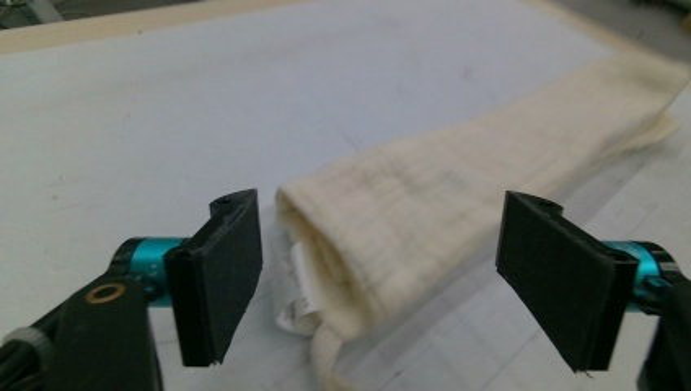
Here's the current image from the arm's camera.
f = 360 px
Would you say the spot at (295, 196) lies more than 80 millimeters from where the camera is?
yep

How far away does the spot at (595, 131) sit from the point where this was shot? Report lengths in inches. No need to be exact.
about 8 inches

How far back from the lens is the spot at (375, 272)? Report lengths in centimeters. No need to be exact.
about 14 centimeters

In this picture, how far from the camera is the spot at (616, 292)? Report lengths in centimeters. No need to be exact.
about 6 centimeters

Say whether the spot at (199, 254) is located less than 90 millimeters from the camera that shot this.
yep

